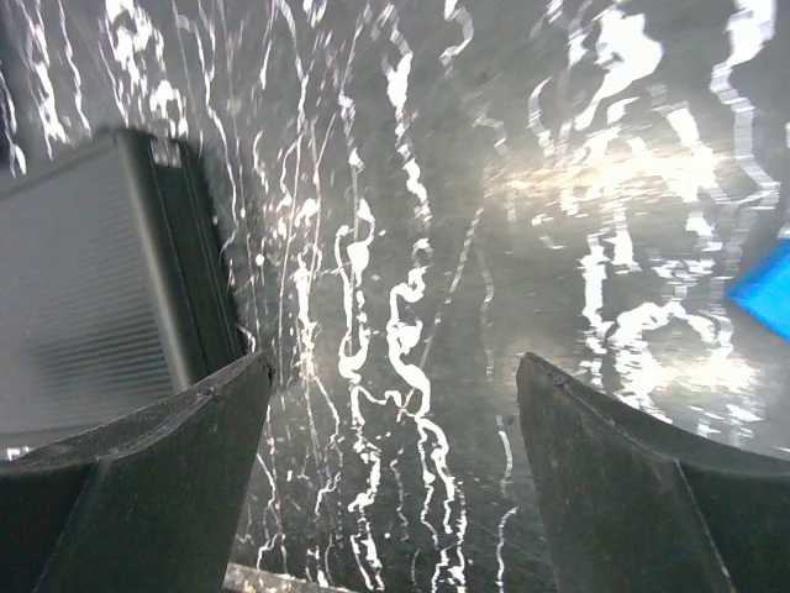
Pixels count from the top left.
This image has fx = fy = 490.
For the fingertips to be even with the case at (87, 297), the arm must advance 13.7 cm.
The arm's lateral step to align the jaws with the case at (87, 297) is 21.4 cm to the left.
